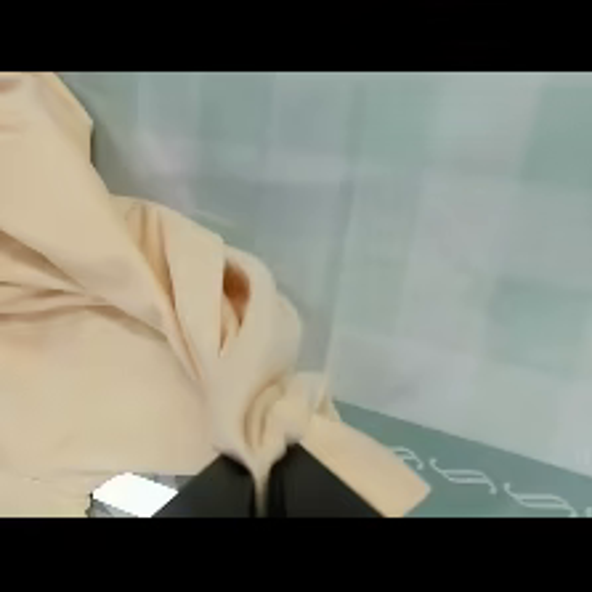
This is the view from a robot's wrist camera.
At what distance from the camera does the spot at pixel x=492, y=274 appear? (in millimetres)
275 mm
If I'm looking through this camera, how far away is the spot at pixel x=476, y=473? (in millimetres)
290 mm
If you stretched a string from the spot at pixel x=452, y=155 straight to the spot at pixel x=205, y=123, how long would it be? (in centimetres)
12.5 cm
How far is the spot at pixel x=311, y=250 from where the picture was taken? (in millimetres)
304 mm
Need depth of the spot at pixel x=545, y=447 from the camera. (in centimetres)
27.7 cm
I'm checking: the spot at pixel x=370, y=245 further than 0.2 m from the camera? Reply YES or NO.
YES
